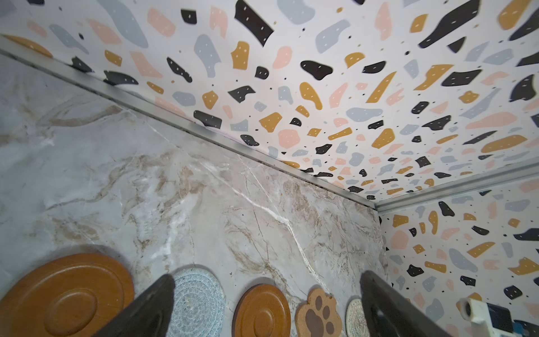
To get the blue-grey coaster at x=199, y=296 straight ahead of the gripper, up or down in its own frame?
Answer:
The gripper should go down.
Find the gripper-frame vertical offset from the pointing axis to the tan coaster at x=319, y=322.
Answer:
You'd move 31.7 centimeters down.
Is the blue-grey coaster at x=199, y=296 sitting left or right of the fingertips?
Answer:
It's left for the blue-grey coaster at x=199, y=296.
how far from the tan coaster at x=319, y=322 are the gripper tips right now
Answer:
It measures 36.8 centimeters.
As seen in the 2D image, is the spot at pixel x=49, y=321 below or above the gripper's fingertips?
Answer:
The spot at pixel x=49, y=321 appears below the gripper's fingertips in the 2D image.
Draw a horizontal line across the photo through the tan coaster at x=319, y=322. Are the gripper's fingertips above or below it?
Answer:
In the photo, the gripper's fingertips are above the tan coaster at x=319, y=322.
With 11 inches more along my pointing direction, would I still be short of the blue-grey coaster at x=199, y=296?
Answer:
No.
